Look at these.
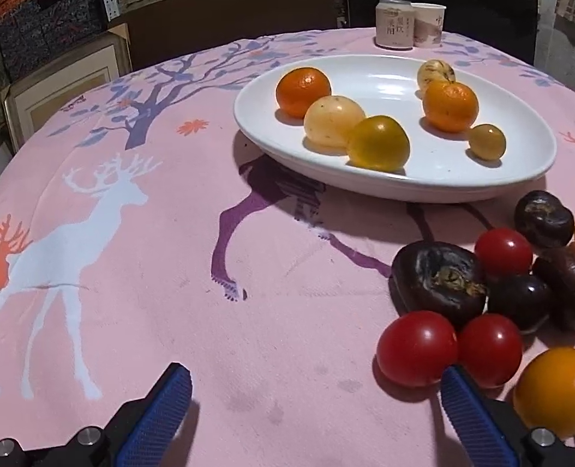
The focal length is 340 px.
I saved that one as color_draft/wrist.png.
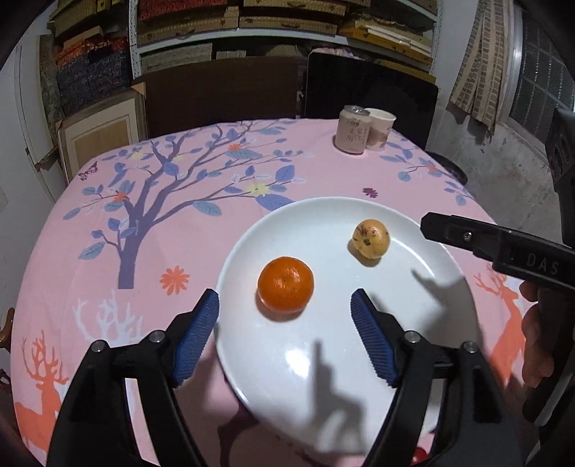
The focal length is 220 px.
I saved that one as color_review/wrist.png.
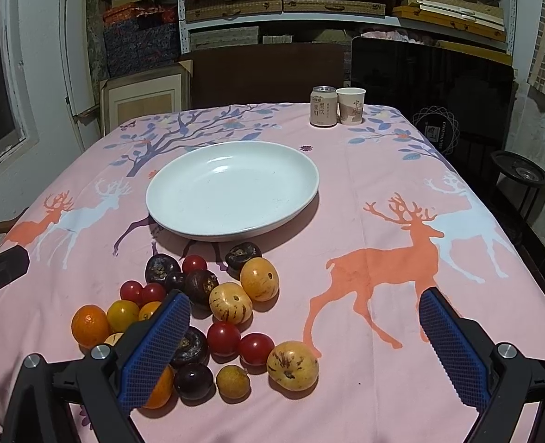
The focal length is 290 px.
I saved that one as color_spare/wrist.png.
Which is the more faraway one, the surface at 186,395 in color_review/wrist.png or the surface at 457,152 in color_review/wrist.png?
the surface at 457,152 in color_review/wrist.png
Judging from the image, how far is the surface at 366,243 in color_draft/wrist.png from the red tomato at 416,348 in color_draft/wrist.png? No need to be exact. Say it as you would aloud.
eight centimetres
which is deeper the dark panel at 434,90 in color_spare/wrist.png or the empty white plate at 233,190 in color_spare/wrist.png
the dark panel
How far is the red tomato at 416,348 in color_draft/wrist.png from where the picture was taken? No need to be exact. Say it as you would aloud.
eleven centimetres
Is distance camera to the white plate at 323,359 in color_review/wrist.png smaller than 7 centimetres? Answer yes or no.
no
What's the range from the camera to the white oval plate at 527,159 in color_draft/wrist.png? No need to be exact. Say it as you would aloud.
twenty centimetres
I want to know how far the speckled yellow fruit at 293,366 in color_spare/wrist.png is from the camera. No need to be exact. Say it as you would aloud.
nineteen centimetres
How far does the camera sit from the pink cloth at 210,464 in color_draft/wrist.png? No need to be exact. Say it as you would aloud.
ten centimetres
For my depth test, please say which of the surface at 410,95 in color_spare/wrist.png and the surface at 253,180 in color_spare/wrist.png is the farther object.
the surface at 410,95 in color_spare/wrist.png
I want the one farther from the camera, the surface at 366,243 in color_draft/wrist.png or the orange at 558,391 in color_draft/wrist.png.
the surface at 366,243 in color_draft/wrist.png
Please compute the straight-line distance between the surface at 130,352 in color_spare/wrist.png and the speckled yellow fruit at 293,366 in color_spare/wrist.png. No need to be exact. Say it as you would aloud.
fifteen centimetres
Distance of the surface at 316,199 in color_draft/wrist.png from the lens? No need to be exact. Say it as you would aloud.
twenty-one centimetres
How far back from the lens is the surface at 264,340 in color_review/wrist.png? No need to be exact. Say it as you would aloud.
seventeen centimetres
